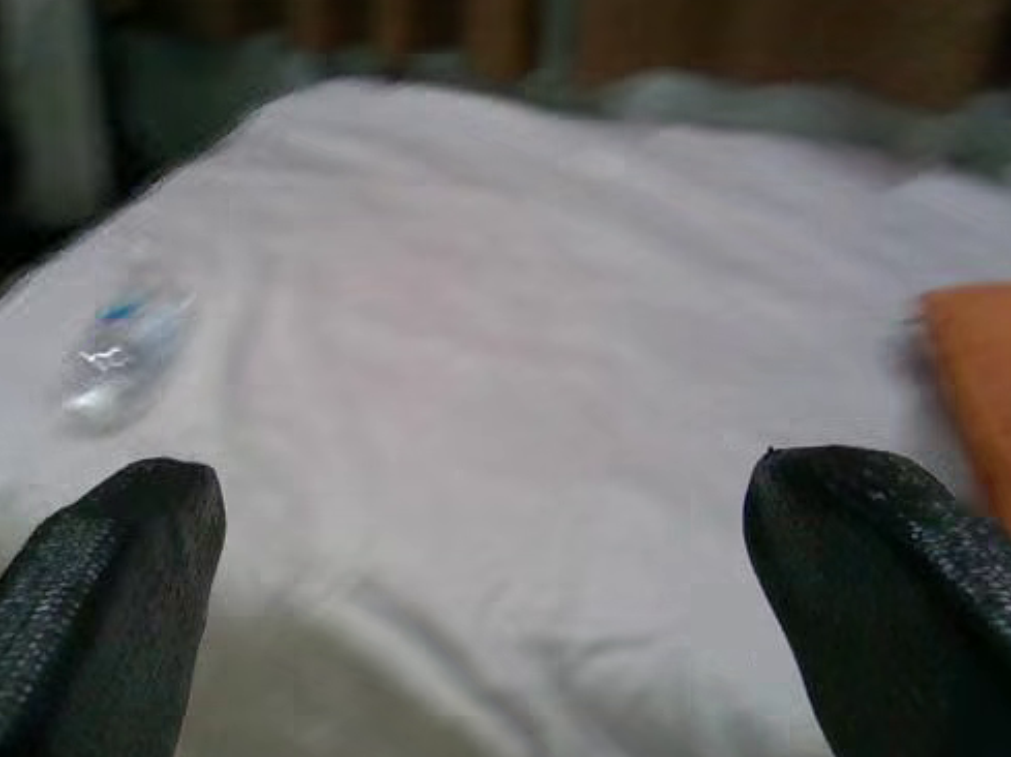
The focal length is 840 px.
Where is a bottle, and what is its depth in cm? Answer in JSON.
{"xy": [129, 346], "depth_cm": 61.3}
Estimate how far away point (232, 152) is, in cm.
101.9
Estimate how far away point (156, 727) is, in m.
0.08
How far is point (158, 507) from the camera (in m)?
0.08
